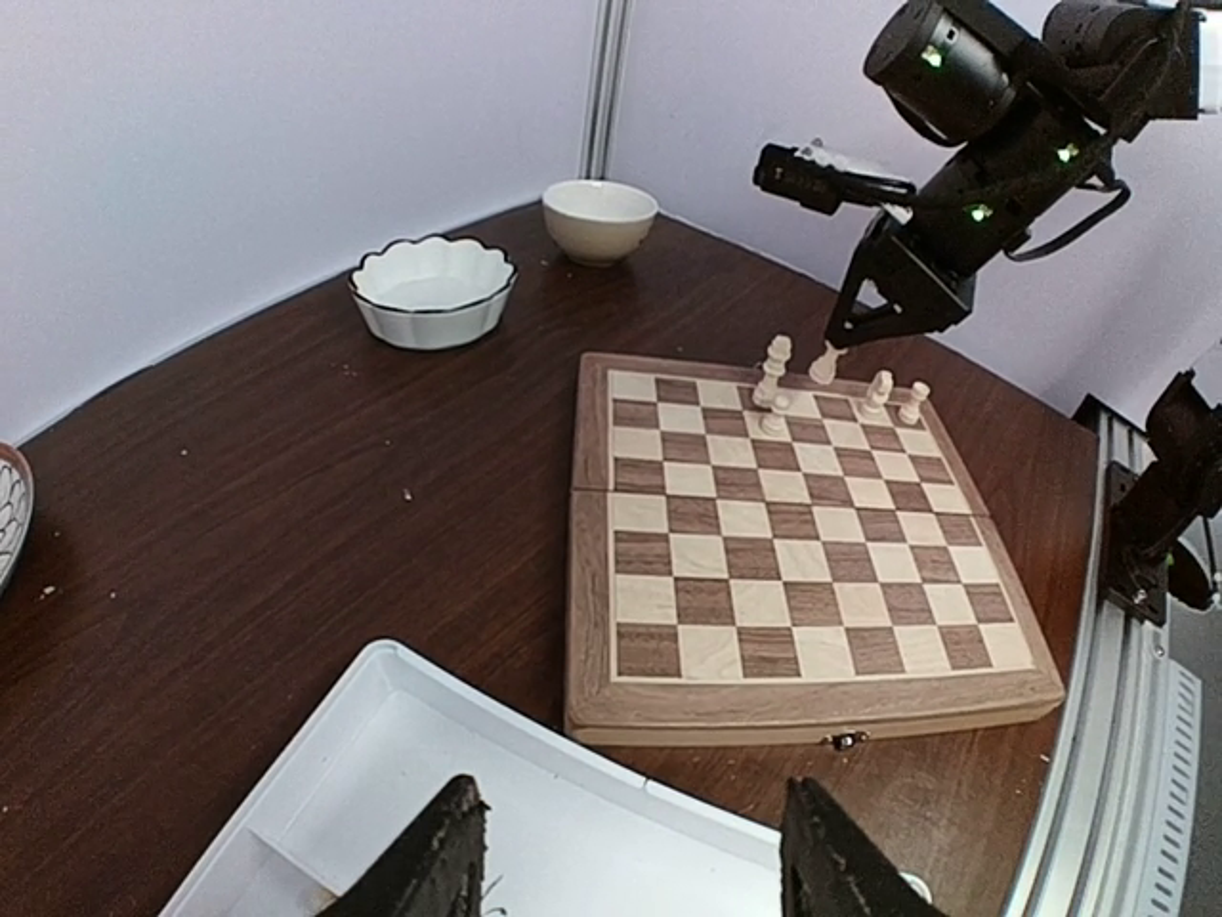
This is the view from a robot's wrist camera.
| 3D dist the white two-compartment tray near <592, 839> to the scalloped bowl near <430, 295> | 46 centimetres |
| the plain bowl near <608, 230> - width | 10 centimetres |
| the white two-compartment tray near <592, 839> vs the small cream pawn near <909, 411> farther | the small cream pawn |
